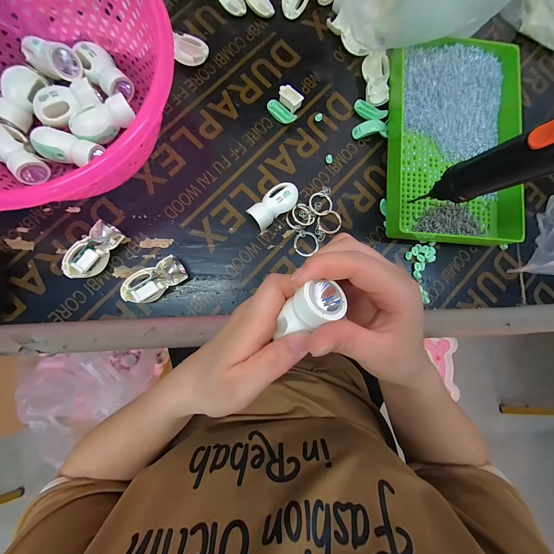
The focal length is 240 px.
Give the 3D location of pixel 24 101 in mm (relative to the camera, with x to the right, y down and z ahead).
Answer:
(-269, -187, 257)

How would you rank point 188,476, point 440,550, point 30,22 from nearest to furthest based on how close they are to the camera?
point 440,550 → point 188,476 → point 30,22

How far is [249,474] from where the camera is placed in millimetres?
202

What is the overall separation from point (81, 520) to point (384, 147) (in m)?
0.480

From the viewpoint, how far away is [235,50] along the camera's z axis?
1.001 feet

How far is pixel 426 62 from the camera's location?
0.963ft

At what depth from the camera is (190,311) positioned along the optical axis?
278mm

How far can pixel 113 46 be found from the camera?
0.271m

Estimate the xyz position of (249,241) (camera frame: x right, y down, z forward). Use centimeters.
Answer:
(-3.3, -4.3, 28.9)

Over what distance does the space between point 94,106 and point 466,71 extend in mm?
431

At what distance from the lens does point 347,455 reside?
21.1 cm

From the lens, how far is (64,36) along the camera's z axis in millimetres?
271

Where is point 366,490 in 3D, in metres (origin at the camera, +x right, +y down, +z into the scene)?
(0.070, 0.166, 0.188)

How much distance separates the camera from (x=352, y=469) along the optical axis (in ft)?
0.654

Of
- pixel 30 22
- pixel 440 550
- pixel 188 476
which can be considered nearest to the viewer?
pixel 440 550

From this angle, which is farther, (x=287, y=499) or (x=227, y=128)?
(x=227, y=128)

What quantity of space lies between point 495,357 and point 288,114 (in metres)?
1.318

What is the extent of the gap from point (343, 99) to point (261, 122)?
112 millimetres

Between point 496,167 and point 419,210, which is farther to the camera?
point 419,210

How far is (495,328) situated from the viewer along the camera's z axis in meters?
0.292

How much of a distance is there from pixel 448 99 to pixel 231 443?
18.06 inches

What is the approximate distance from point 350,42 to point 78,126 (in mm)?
338
